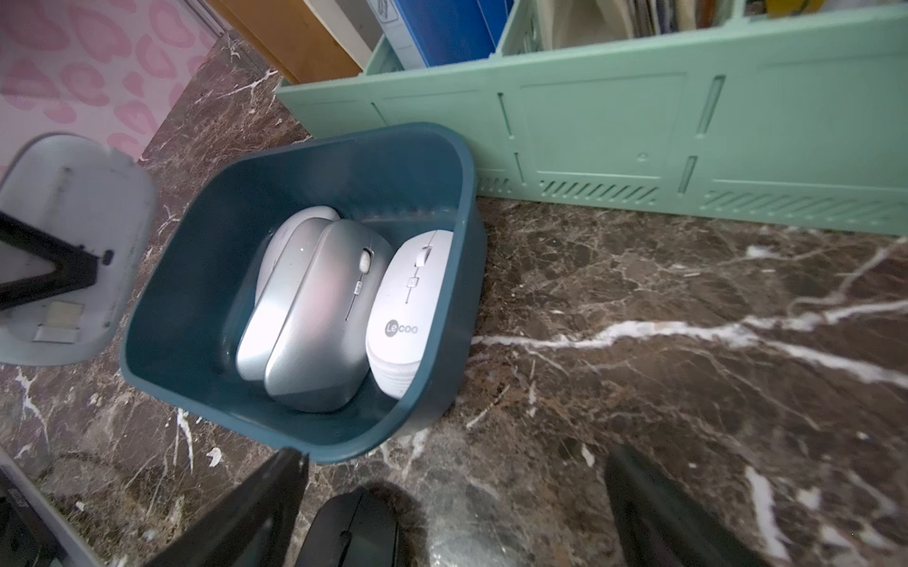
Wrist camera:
Prompt: Robot, is the storage box seen at 395,178 under 0.08 m from your finger tips?
Response: no

Prompt: Robot, is the mouse seen at 354,536 under 0.13 m from your finger tips?
Response: yes

